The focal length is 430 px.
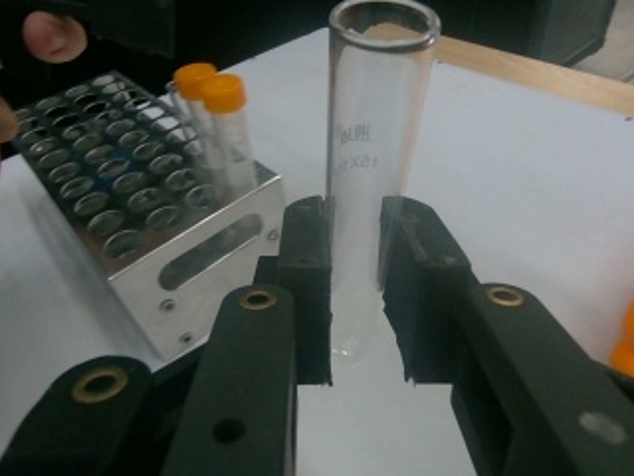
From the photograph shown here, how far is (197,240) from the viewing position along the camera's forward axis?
0.720 ft

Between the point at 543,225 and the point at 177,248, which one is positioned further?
the point at 543,225

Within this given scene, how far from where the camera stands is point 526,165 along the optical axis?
1.073ft

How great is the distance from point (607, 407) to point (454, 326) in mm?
31

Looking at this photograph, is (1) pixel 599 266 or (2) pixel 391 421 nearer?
(2) pixel 391 421

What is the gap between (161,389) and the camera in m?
0.065

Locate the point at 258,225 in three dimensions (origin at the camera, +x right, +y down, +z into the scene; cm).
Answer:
(-3.4, -0.7, 24.9)

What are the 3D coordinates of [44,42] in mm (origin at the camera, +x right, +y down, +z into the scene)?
(-113, -81, 178)

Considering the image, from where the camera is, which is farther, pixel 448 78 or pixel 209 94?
pixel 448 78

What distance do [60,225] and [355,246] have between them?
1.117 ft

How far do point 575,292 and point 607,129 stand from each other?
183 mm

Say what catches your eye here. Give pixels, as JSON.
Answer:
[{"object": "uncapped glass test tube", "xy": [367, 149]}]

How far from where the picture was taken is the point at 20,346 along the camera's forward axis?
27.0cm

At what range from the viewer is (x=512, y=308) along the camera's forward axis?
7.1 centimetres

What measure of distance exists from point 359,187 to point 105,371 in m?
0.050

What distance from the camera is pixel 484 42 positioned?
1.401 metres

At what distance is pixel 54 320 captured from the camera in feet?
0.923

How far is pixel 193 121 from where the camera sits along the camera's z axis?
0.225 m
